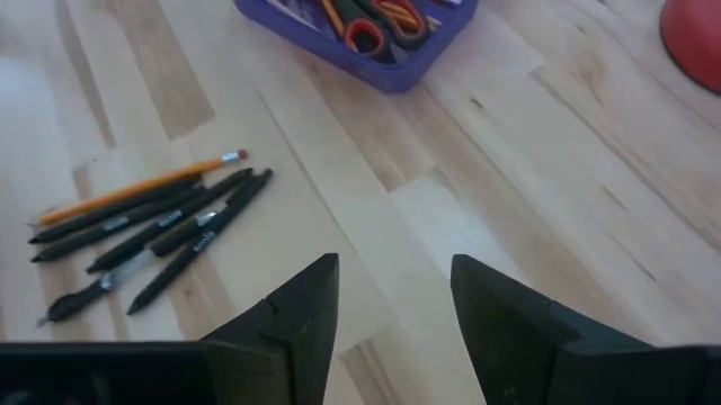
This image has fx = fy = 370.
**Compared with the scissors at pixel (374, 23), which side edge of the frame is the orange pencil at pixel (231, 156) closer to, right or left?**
Left

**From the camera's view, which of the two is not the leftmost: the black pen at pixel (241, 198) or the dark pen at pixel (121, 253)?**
The black pen

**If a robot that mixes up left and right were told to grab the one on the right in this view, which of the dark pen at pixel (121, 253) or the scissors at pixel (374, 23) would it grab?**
The dark pen

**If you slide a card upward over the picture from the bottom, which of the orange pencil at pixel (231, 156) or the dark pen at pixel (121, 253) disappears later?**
The orange pencil

